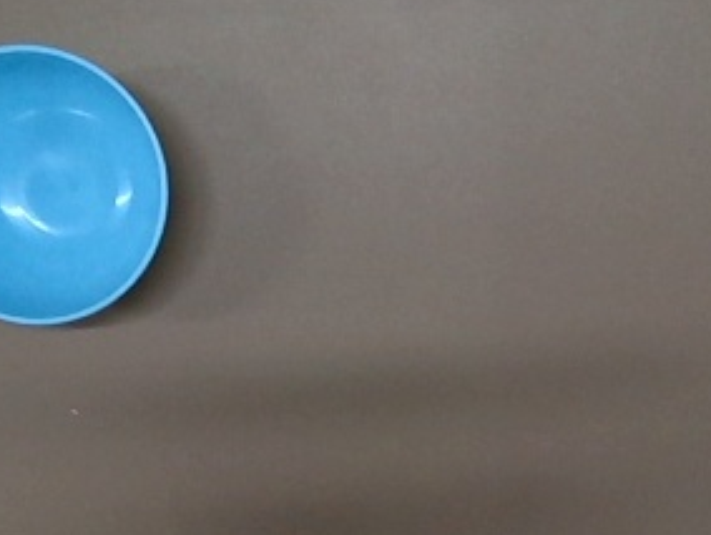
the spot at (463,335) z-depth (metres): 0.53
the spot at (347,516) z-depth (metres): 0.54
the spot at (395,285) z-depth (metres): 0.53
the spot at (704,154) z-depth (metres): 0.52
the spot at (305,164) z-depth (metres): 0.53
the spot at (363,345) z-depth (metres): 0.54
